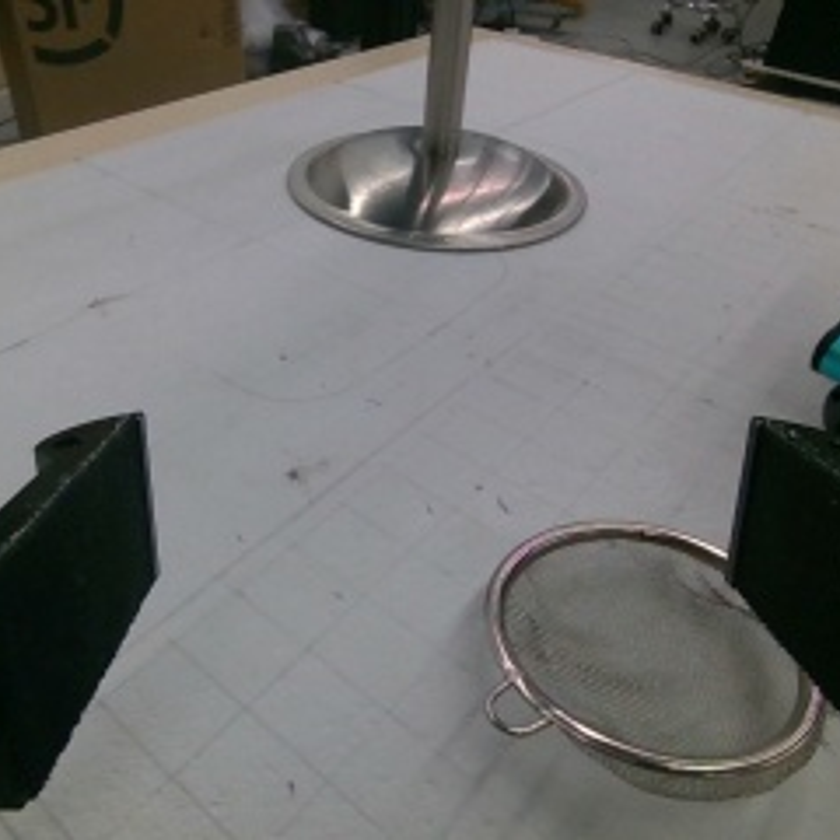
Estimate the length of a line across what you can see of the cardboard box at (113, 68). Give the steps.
Real size ~ 53.7 cm
Endpoints: (5, 68), (243, 68)
Size in the image = 243 - 5 = 238 px
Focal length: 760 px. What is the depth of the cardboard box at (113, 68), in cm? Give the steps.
Depth = focal length * real size / size in the image = 760 * 53.7 / 238 = 171.5 cm
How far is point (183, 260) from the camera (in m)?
0.312
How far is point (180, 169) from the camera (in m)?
0.387
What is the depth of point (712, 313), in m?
0.301
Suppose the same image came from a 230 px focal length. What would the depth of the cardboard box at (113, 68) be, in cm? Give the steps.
Depth = focal length * real size / size in the image = 230 * 53.7 / 238 = 51.9 cm
